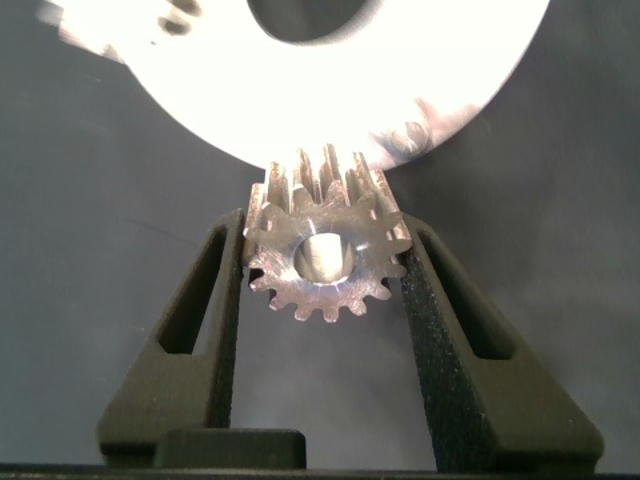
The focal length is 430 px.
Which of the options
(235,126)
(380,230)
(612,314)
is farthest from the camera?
(612,314)

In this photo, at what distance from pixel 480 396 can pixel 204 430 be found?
4.3cm

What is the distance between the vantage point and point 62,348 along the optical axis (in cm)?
23.2

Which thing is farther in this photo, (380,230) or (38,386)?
(38,386)

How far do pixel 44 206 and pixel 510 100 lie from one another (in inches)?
7.77

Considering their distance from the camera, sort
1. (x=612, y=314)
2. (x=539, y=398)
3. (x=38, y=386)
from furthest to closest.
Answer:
(x=38, y=386) > (x=612, y=314) > (x=539, y=398)

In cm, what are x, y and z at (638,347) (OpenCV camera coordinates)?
(13.9, 4.7, 20.1)

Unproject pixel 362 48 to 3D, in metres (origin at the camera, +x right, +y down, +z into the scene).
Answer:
(0.014, -0.064, 0.145)

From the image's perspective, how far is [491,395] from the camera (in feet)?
0.235

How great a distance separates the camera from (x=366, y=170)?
0.115 meters

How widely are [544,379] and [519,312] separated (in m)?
0.133

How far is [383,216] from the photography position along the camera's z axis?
103 mm

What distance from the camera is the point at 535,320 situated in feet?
0.652

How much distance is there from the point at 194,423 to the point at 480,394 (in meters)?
0.046

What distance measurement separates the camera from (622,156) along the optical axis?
161 millimetres

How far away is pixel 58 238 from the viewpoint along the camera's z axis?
19.6cm

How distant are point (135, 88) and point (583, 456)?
0.557 ft

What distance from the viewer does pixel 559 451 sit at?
0.065m

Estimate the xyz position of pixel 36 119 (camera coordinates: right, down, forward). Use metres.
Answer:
(-0.118, -0.050, 0.169)

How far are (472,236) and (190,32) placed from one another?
132mm

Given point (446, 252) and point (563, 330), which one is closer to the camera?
point (446, 252)

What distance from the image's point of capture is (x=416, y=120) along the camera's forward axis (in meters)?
0.154
